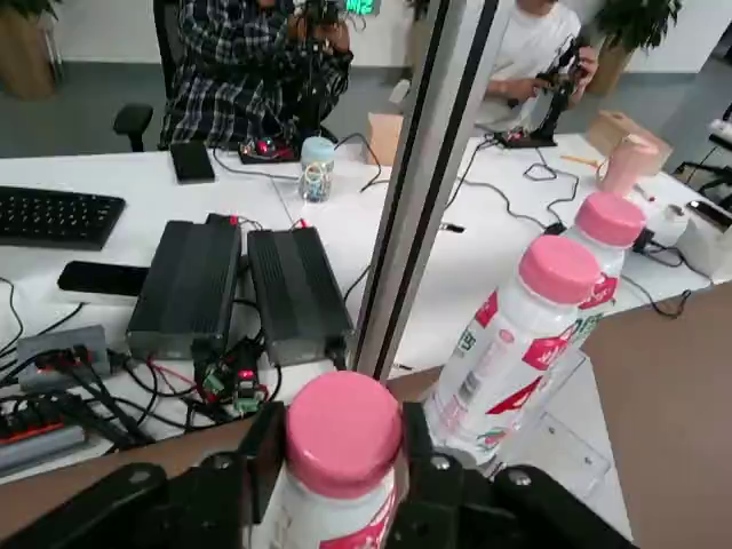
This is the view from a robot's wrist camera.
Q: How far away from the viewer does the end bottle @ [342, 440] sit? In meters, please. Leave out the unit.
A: 0.141
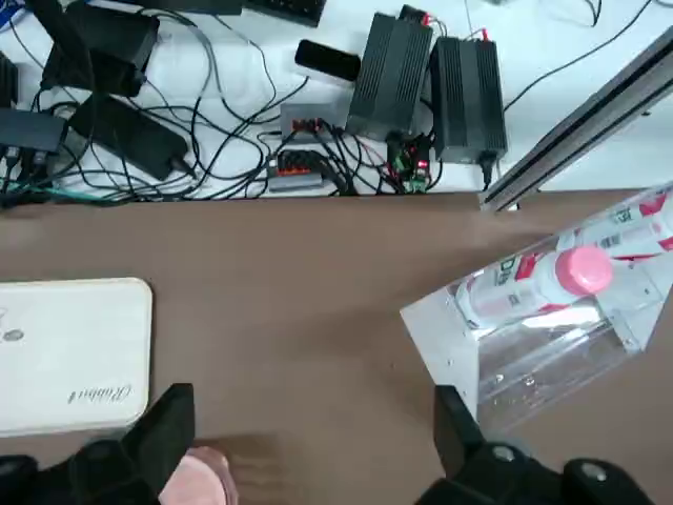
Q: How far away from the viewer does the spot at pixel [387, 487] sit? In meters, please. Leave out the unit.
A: 0.619
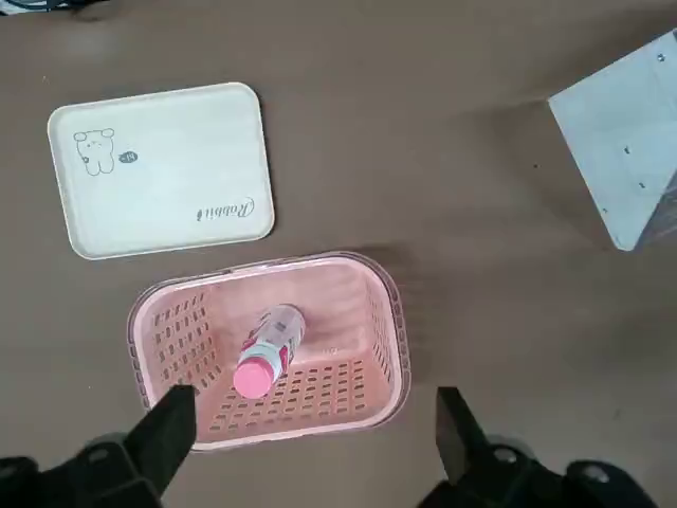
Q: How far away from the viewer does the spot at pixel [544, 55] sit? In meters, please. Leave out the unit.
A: 0.561
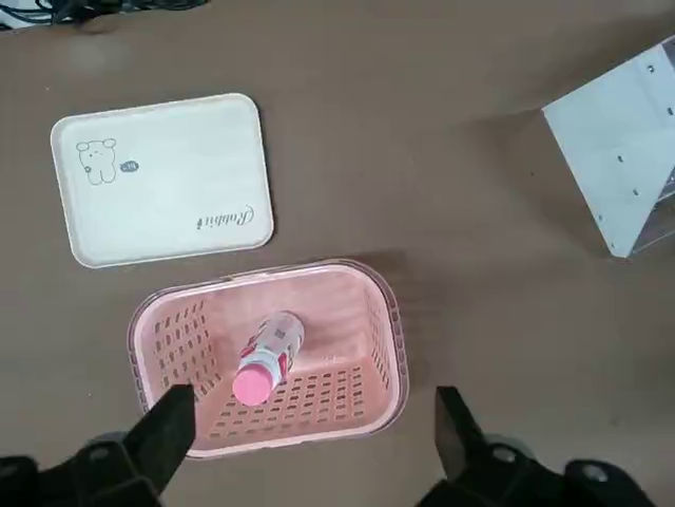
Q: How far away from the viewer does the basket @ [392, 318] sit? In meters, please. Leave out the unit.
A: 0.434
